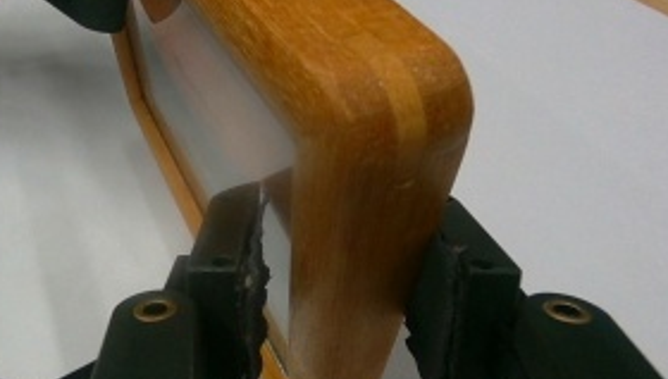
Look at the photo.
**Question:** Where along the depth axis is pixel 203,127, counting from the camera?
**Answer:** Depth: 0.140 m.

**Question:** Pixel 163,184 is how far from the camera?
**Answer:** Approximately 0.222 m.

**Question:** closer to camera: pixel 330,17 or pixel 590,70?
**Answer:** Closer: pixel 330,17

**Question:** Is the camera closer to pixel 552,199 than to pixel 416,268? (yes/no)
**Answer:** No

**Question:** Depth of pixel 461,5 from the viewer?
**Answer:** About 0.339 m.

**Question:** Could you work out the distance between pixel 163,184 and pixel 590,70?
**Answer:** Looks like 0.234 m.

